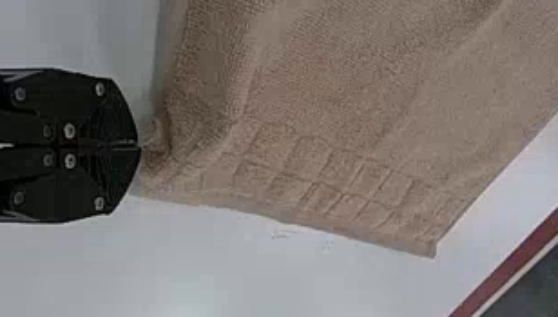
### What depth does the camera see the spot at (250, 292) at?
About 343 mm.

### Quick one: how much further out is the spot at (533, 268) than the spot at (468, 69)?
About 2477 mm.

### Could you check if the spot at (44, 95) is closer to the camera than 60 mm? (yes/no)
No.

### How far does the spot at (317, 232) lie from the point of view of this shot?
About 325 mm.

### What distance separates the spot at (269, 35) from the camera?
About 204 mm.

